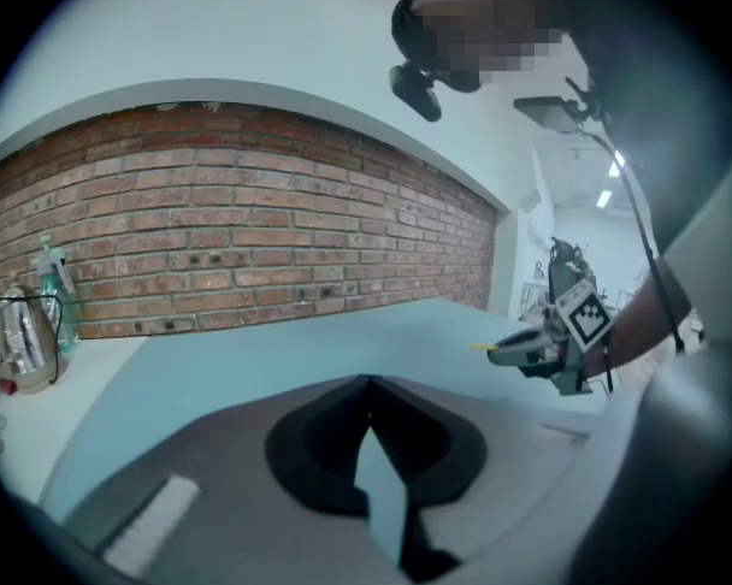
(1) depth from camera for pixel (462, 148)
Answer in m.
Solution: 0.659 m.
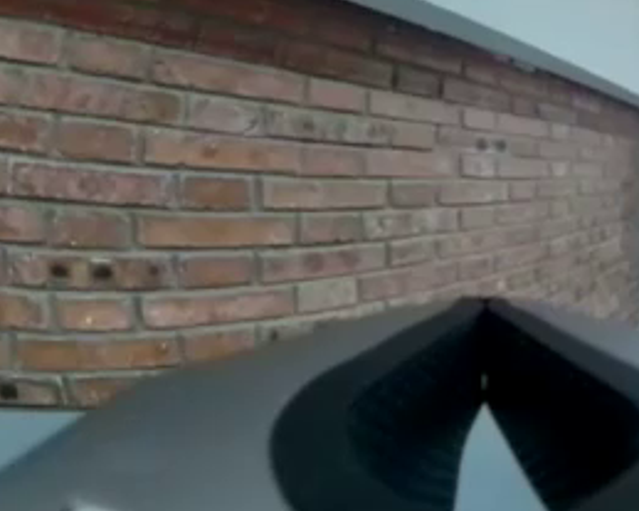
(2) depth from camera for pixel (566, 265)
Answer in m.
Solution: 0.968 m.
